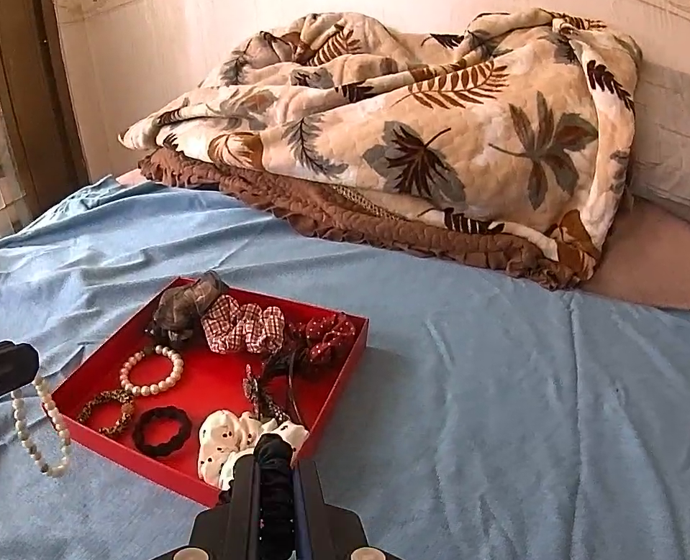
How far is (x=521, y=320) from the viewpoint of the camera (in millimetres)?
516

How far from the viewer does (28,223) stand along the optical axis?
40.32 inches

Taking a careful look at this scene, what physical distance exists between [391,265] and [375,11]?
0.58 metres

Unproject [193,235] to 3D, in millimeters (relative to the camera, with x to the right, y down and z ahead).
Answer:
(-231, -74, 658)

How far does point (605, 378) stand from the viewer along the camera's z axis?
430 mm

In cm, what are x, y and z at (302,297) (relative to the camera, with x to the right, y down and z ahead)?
(-5.1, 2.2, 53.5)

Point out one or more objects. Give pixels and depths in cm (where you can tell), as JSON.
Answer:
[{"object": "pearl bracelet", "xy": [152, 371]}, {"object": "black hair tie", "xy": [162, 428]}, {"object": "white pearl strand", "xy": [42, 427]}, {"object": "red tray", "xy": [352, 356], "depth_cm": 40.5}, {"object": "dark navy beaded band", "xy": [274, 507]}]

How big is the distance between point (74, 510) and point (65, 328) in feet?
0.86

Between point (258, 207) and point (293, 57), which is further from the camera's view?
point (293, 57)

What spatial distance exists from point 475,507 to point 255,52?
91.5 centimetres

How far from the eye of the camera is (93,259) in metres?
0.60

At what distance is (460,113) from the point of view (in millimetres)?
560

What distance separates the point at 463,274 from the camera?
0.60 meters

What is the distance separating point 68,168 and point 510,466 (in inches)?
53.28

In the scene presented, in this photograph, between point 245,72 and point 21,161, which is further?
point 21,161

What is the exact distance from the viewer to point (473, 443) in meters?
0.36

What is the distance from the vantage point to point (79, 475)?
291 mm

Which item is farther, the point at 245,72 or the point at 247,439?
the point at 245,72
